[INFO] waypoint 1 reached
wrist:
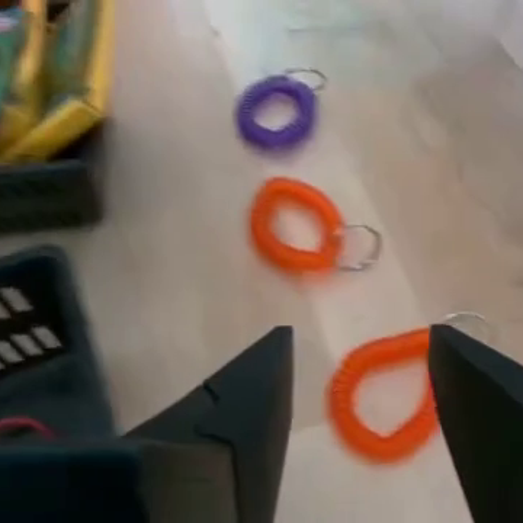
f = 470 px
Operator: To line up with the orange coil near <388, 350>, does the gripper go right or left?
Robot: Right.
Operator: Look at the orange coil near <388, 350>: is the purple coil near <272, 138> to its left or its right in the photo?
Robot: Left.
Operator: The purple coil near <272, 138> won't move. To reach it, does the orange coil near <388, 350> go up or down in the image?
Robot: Up.
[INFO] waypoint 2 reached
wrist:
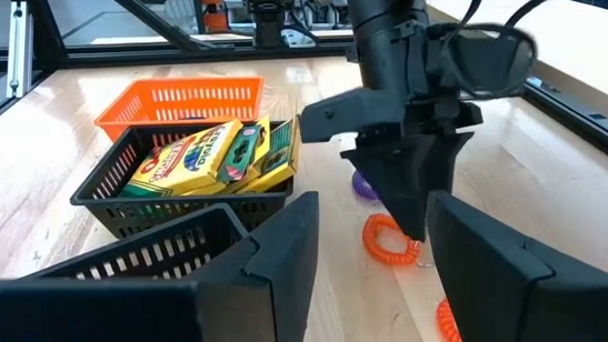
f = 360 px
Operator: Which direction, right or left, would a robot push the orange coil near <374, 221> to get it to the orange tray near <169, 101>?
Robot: Left.
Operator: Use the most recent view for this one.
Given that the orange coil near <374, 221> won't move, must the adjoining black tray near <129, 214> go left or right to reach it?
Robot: Right.
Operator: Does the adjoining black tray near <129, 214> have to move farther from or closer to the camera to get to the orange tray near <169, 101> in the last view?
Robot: Farther.
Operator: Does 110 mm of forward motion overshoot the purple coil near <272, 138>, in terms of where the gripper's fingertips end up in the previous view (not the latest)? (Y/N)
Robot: N.
